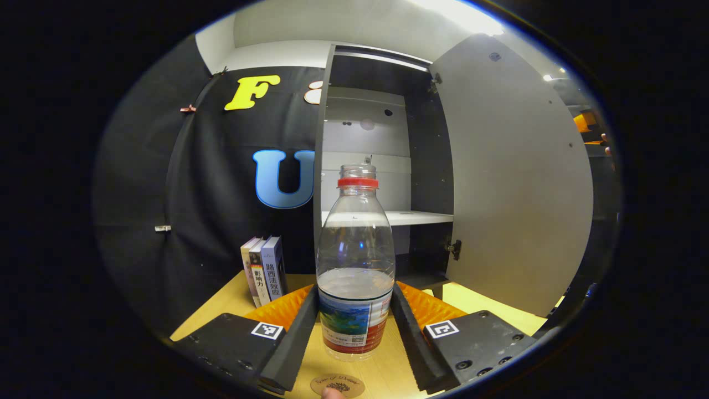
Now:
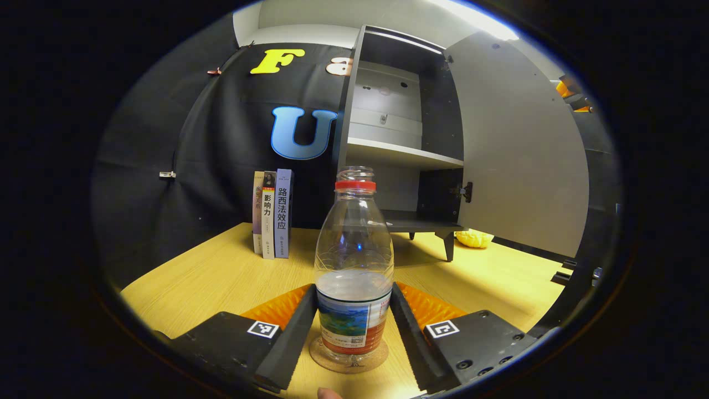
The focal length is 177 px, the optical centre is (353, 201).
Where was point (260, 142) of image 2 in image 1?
[245, 190]
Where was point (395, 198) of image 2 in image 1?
hidden
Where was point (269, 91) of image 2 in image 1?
[247, 132]
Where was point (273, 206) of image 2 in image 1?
[264, 279]
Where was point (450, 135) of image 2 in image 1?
[439, 180]
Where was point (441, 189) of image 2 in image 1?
[430, 243]
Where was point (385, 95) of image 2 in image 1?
[368, 129]
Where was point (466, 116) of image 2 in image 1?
[459, 159]
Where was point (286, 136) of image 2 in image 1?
[270, 184]
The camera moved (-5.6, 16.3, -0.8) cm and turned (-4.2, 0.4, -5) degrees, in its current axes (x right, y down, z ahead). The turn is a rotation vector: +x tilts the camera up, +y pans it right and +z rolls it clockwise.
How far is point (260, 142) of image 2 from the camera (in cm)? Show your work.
Same point in image 1: (245, 190)
Lens distortion: too large to triangulate
Depth ≈ 67.7 cm
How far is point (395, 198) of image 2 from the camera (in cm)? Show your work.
Same point in image 1: hidden, so can't triangulate
Depth ≈ 65.6 cm
